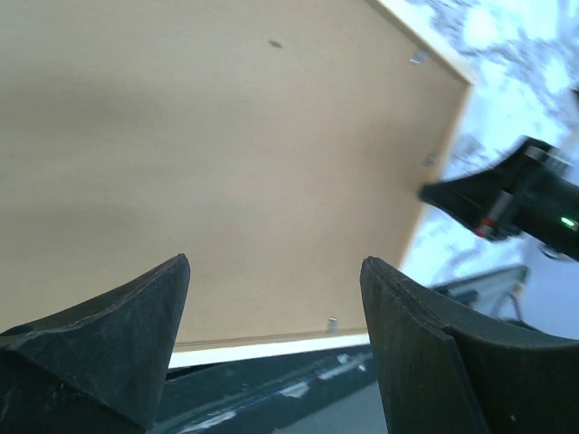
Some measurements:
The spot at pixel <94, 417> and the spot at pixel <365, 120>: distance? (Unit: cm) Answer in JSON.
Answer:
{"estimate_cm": 30.5}
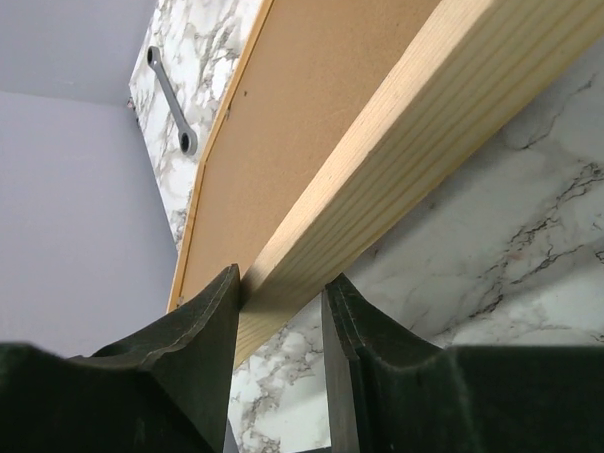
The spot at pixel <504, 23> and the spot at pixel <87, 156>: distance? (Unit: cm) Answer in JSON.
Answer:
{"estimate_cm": 79.0}
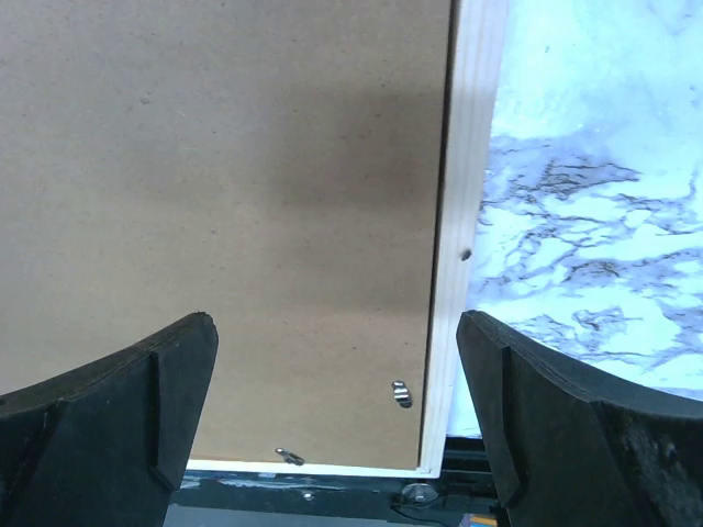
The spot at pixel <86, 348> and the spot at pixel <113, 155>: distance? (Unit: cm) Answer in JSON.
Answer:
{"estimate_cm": 14.6}
